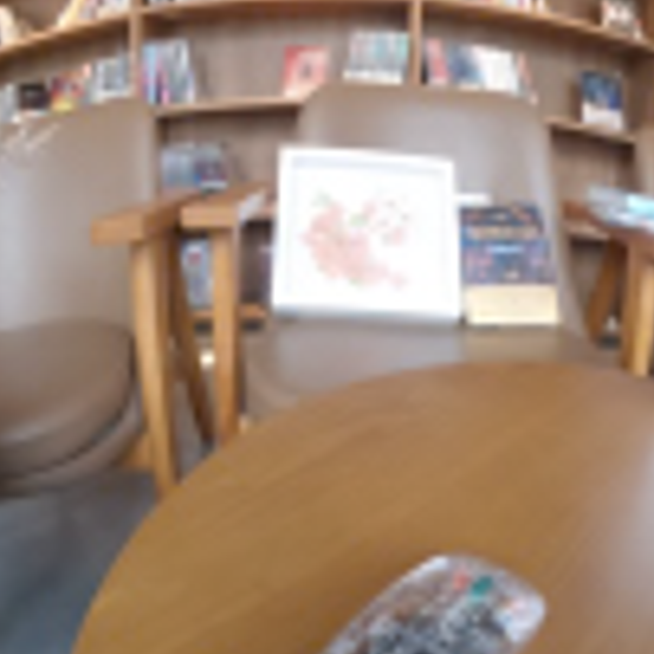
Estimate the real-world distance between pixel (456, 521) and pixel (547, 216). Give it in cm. 80
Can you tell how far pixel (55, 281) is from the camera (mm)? 963
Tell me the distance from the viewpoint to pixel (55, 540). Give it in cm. 105
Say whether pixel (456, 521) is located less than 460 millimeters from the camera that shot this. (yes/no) Yes.
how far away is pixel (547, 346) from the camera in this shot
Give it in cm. 81
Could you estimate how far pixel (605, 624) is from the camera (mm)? 215
